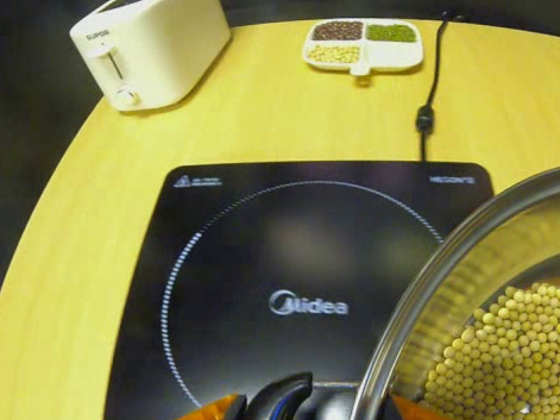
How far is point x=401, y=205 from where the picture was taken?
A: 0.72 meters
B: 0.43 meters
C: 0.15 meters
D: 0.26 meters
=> D
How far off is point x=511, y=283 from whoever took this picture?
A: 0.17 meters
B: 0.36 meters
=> A
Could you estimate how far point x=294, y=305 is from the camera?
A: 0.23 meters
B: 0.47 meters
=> A
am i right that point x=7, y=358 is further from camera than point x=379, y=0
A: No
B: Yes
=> A
